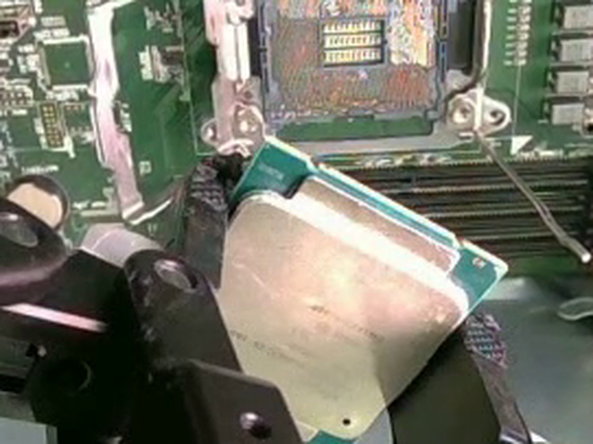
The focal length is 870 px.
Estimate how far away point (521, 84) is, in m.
0.280
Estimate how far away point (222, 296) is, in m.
0.144
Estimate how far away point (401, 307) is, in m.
0.143
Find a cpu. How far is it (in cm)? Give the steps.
Pixel: (342, 305)
Opposite edges: (229, 196), (423, 367)
Size in pixels = √((423 - 229)² + (367 - 196)²) = 259 px
Real size ≈ 4.4 cm
Distance = focal length × real size / size in pixels = 870 × 4.4 / 259 = 14.8 cm
